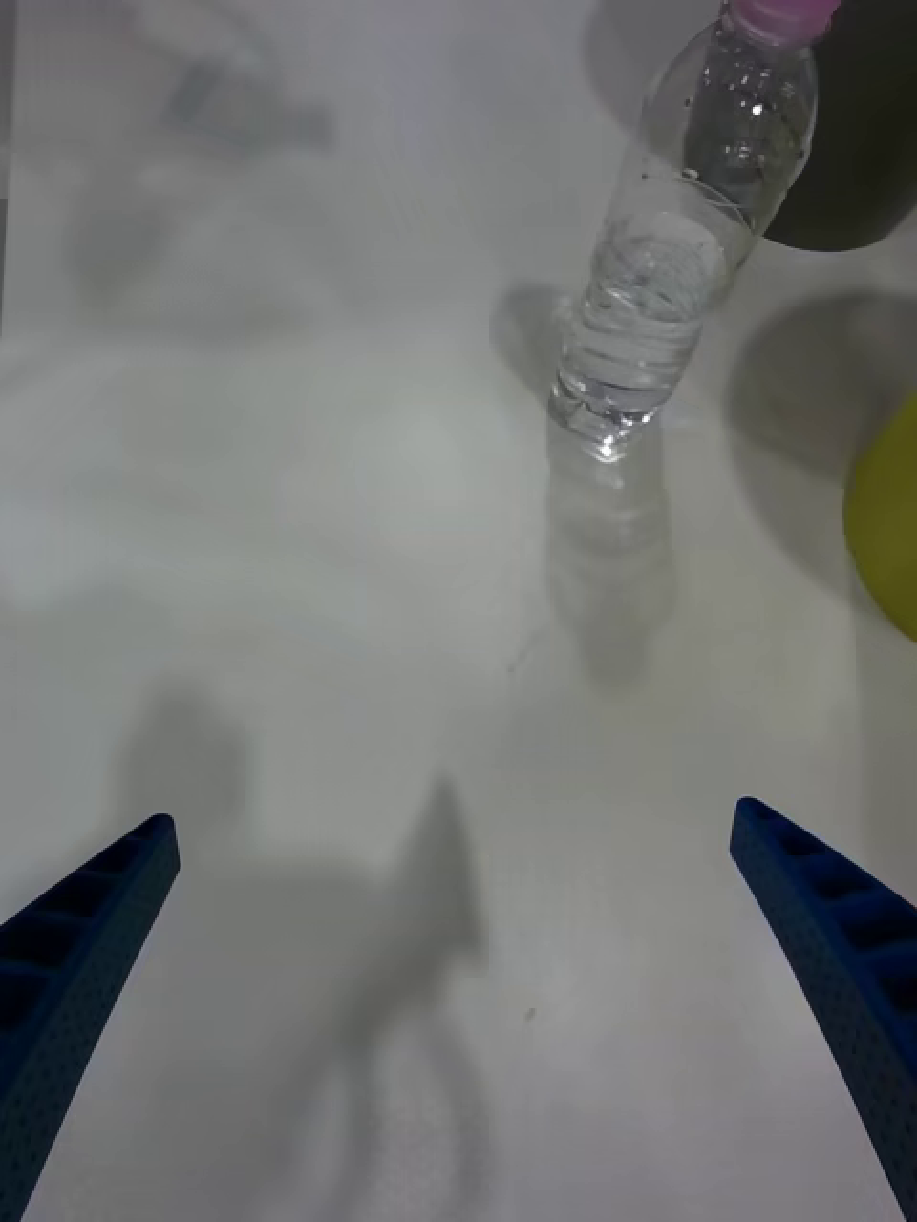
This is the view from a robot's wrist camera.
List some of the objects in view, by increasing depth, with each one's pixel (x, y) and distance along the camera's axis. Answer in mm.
1. clear plastic water bottle: [726, 130]; 252 mm
2. dark gray container: [858, 182]; 420 mm

